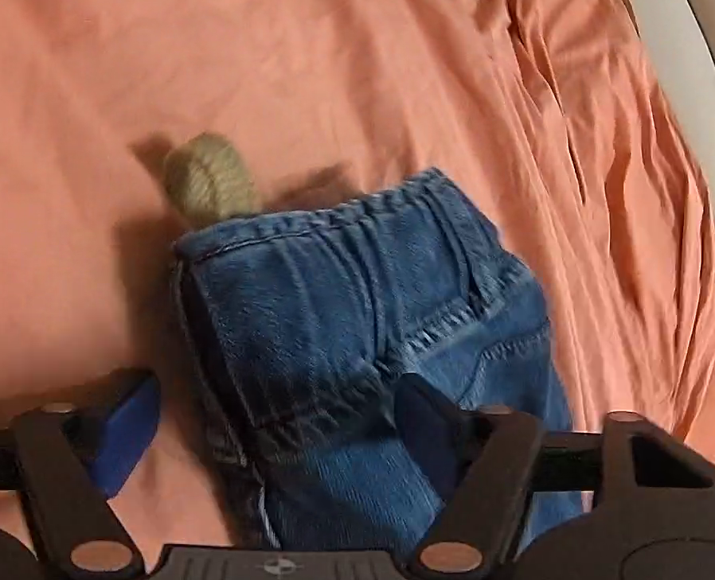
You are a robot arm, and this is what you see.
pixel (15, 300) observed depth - 4.2 in
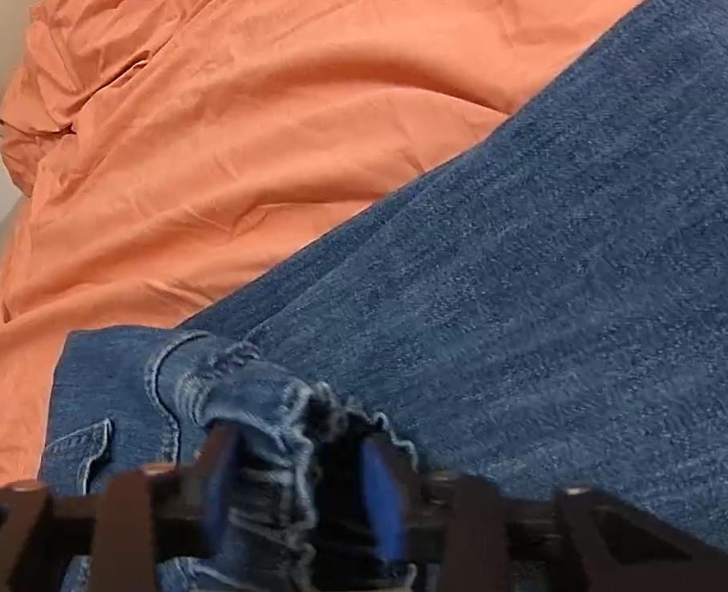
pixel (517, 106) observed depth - 8.3 in
